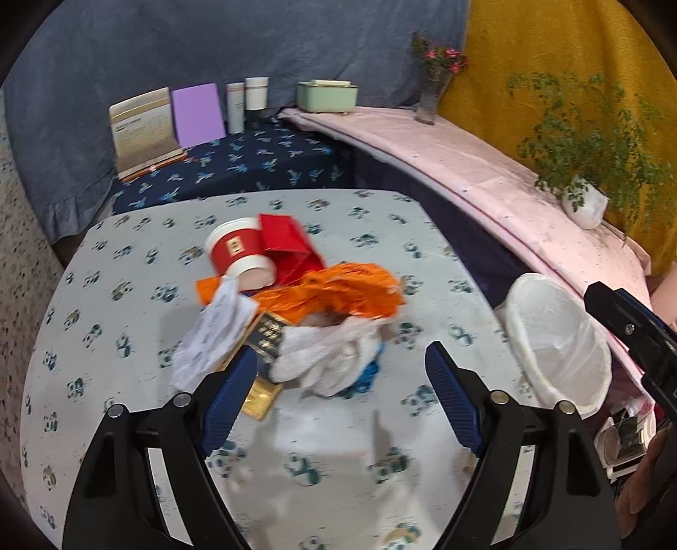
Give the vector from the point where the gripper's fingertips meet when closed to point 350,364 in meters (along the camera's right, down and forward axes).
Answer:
(0.009, 0.036, 0.066)

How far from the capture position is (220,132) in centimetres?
71.5

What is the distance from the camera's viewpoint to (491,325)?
11.32 inches

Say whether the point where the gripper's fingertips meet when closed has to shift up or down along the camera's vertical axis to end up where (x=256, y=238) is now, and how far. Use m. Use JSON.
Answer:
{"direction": "up", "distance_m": 0.076}

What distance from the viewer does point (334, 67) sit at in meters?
0.790

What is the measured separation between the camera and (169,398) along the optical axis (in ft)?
0.614

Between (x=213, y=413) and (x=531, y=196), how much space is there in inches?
32.48

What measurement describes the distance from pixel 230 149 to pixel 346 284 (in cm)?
68.2

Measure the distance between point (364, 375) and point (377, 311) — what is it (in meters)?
0.057

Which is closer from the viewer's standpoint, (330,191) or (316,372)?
(316,372)

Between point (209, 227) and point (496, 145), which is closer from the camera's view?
point (209, 227)

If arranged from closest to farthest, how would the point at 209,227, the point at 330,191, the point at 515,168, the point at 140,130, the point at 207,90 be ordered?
the point at 209,227 → the point at 330,191 → the point at 140,130 → the point at 207,90 → the point at 515,168

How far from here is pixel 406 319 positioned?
0.932 feet

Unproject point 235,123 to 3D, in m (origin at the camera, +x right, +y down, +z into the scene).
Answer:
(-0.369, -0.534, 0.758)

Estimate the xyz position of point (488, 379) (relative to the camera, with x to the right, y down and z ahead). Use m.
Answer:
(0.165, 0.115, 0.236)

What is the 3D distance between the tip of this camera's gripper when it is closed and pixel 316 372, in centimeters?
7.5

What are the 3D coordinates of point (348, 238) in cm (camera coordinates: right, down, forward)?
(1.2, -5.2, 37.0)

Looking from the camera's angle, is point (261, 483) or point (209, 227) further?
point (209, 227)

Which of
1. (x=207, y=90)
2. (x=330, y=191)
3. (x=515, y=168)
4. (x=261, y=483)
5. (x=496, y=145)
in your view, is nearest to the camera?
(x=261, y=483)

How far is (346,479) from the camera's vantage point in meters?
0.165

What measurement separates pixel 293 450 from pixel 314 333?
10.6 centimetres

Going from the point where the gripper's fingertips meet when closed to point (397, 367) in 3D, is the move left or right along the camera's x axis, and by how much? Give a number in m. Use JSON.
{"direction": "right", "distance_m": 0.057}

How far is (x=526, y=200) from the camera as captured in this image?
538 mm

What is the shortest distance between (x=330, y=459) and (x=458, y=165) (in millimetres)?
705

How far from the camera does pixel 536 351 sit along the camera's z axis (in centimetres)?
40.3

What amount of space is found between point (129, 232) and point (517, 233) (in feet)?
2.306

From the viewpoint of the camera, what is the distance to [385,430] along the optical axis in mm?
199
